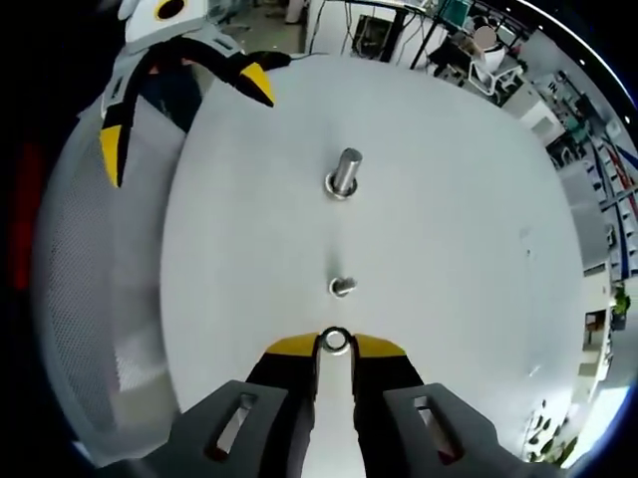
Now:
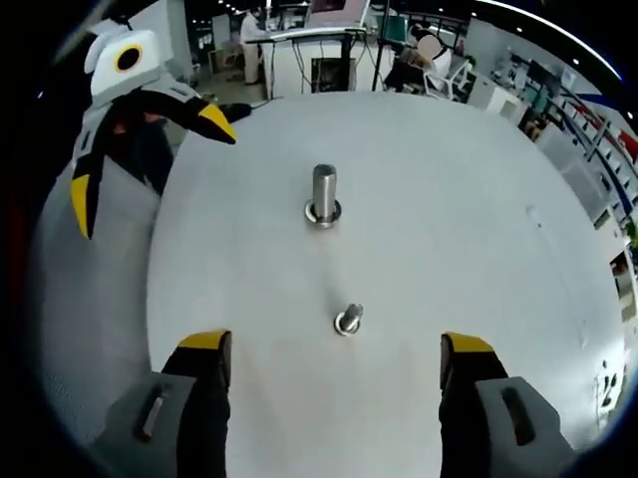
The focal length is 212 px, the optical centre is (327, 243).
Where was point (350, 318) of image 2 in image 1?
[345, 286]
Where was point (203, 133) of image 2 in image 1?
[242, 91]
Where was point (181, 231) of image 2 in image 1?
[204, 176]
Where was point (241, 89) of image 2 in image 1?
[280, 27]
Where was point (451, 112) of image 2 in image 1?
[486, 114]
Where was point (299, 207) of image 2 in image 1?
[319, 175]
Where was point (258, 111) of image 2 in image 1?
[297, 63]
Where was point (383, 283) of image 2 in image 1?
[376, 261]
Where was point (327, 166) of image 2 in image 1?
[355, 151]
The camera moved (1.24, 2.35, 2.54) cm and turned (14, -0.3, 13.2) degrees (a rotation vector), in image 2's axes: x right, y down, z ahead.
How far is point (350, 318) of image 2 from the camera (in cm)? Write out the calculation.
Same point in image 1: (345, 286)
Lens distortion: small
Corrected for the turn = (345, 286) rotated by (-14, 0.3, -13.2) degrees = (364, 337)
Parallax in y = 337 − 318 = 19 px
Pixels from centre = 337 − 243 = 94 px
Depth = (focal length × move down − pixels from centre × move ahead) ÷ parallax = (212 × 2.35 − 94 × 2.54) ÷ 19 = (498.2 − 238.76) ÷ 19 = 259.44 ÷ 19 = 13.7 cm
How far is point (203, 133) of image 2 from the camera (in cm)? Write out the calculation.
Same point in image 1: (242, 91)
Lens distortion: too large to triangulate
Depth ≈ 15.6 cm
